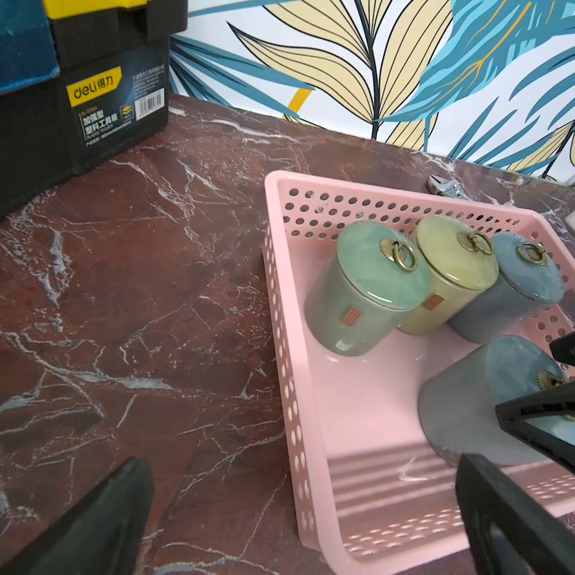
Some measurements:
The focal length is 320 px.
Sideways move to line up with the pink basket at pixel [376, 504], please. I need it in centimeters. Use a full sentence. The TCP must translate sideways to align with the pink basket, by 5.3 cm right.
How far sideways must you move the gripper to be aligned with the yellow-green canister at pixel [455, 250] (centimeters)? Use a full sentence. The off-center distance of the yellow-green canister at pixel [455, 250] from the gripper centerline is 12.9 cm right.
Is the green canister at pixel [373, 284] located at the right of the gripper, in this picture? Yes or no? Yes.
Quick one: in the hand's frame, is the pink basket up or down from the tool line, and how far (centimeters)? Use a full sentence. In end-effector coordinates, the vertical delta from the gripper's pointing axis to the pink basket is 15.1 cm down.
Need depth of the green canister at pixel [373, 284] from the camera. I need it in centimeters. Use a full sentence. From the lens, the green canister at pixel [373, 284] is about 22.8 cm away.
